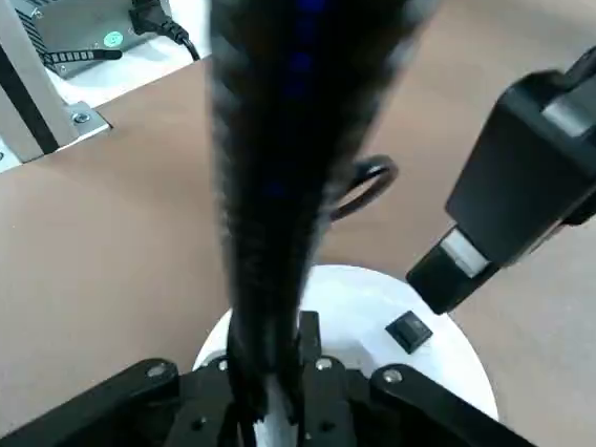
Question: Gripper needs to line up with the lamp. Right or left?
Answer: right

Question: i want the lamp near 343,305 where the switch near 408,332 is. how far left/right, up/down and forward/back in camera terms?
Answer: 3.1 cm to the right / 1.1 cm down / 0.9 cm back

